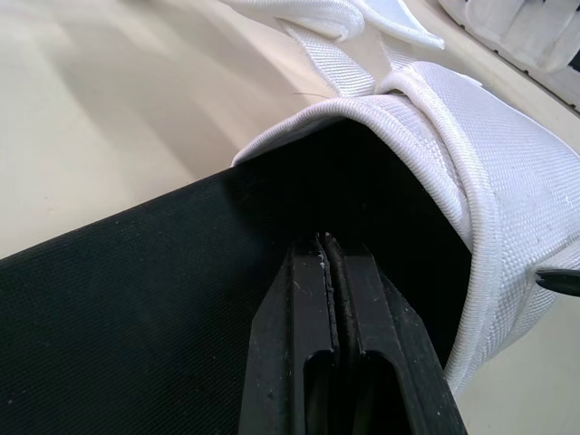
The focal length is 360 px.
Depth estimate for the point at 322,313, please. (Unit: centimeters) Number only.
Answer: 6.4
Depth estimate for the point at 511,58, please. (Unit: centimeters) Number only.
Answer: 33.3
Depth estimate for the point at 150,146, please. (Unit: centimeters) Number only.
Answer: 13.3
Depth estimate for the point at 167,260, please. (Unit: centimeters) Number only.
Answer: 9.7
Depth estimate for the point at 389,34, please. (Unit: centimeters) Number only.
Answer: 14.4
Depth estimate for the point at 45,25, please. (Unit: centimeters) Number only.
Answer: 15.3
